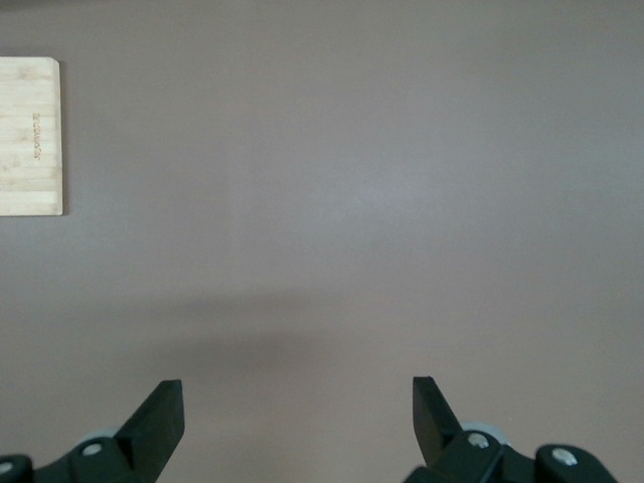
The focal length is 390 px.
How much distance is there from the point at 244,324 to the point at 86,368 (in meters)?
0.261

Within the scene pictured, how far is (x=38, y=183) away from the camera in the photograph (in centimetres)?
58.8

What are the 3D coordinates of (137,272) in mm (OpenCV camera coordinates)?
(-294, 46, 608)

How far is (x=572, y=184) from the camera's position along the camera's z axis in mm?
611

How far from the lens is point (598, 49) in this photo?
605 mm

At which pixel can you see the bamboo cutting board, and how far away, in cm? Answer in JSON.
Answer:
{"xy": [31, 136], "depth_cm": 58.5}

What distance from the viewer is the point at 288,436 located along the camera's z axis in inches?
24.31

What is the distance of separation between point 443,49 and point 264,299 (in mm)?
480

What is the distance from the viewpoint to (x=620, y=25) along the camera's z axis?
1.983 ft

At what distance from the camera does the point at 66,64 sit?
1.963ft

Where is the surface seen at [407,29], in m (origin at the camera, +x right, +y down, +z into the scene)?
(0.128, -0.333, 0.602)

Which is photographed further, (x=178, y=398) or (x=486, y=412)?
(x=486, y=412)

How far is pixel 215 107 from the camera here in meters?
0.603

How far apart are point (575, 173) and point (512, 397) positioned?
37.1 cm

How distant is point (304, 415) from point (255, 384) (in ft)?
0.302

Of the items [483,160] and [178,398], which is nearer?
[178,398]

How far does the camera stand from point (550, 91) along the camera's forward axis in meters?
0.607
